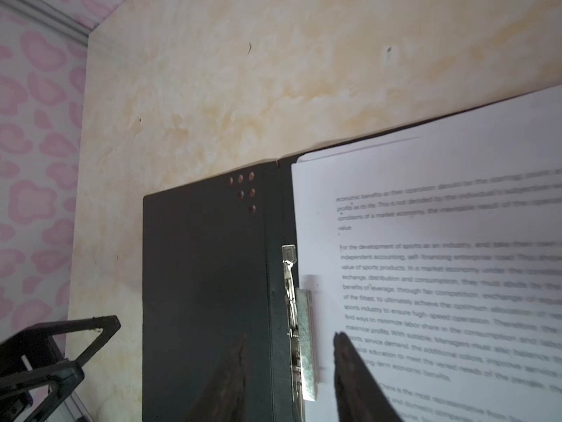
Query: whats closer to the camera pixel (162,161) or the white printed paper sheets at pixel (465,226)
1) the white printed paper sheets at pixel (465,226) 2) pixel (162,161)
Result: 1
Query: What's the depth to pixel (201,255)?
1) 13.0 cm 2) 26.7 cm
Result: 2
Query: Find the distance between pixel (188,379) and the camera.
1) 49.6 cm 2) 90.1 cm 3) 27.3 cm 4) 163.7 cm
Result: 3
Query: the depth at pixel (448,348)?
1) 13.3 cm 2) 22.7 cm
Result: 1
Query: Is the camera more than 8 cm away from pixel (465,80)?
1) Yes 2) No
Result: 1
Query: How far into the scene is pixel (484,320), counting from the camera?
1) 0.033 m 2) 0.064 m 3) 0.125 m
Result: 3
